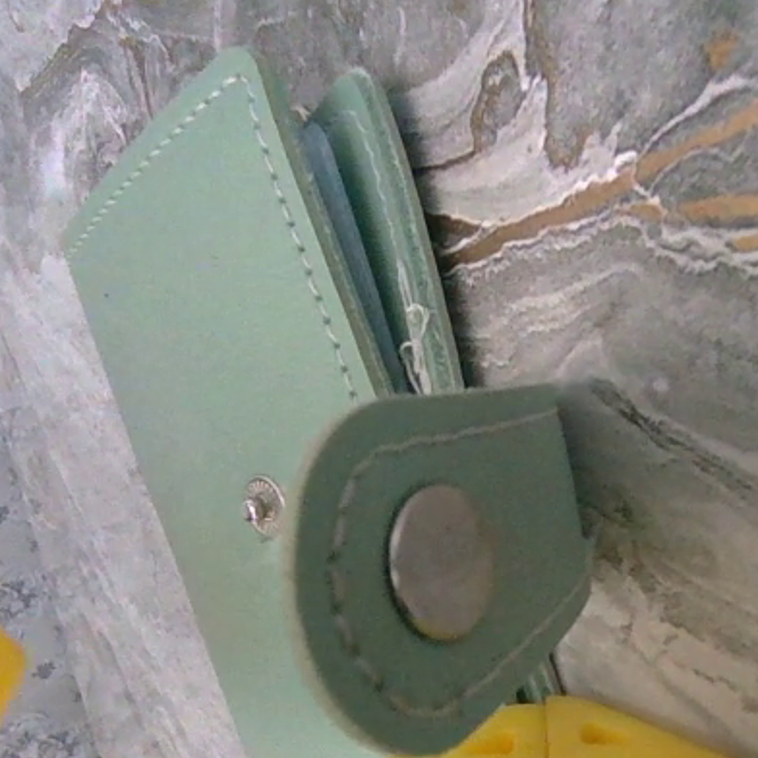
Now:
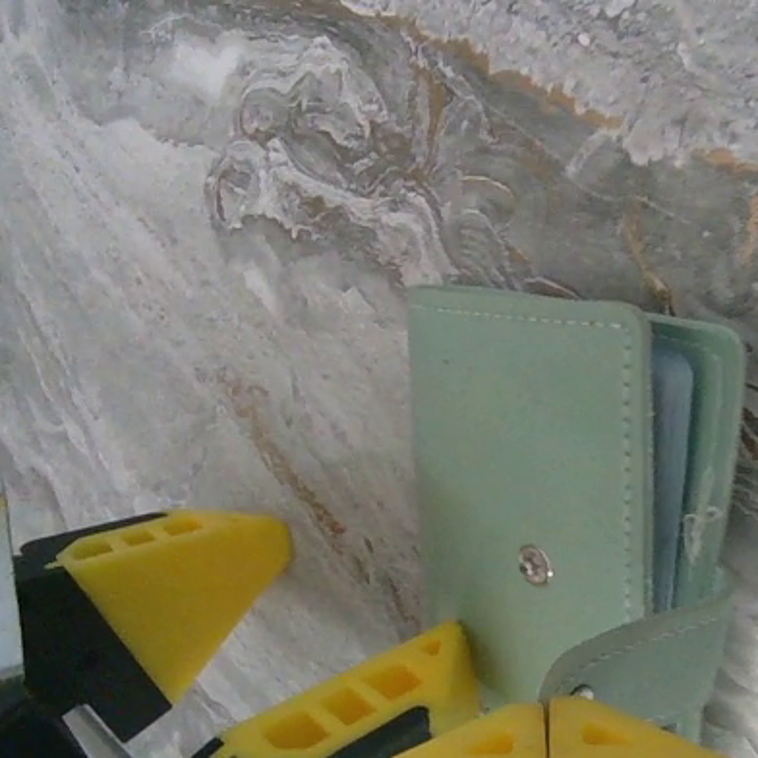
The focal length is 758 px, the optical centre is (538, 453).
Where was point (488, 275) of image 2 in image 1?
hidden
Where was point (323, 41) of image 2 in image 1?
[84, 75]
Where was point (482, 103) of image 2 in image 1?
[158, 34]
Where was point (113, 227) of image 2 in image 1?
[65, 362]
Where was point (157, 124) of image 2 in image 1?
[53, 244]
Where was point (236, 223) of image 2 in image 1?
hidden
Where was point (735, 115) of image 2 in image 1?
out of view
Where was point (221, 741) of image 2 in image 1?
moved
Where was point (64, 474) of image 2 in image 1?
[111, 628]
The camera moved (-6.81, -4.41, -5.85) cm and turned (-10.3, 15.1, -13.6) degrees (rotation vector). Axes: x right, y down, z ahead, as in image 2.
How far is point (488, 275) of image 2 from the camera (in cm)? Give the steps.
Same point in image 1: hidden, so can't triangulate
Depth: about 17.0 cm
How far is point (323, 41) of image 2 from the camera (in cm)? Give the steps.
Same point in image 1: (84, 75)
Lens distortion: small
With the camera's turn undone = (84, 75) rotated by (10.3, -15.1, 13.6) degrees = (-176, -407)
Shift in x = -176 - 323 = -499 px
Pixels from centre = -176 - 538 = -714 px
Depth = (focal length * move right - pixels from centre * move ahead) / shift = (758 * (-6.81) - (-714) * (-5.85)) / (-499) = (-5161.98 - 4176.9) / (-499) = -9338.88 / (-499) = 18.7 cm
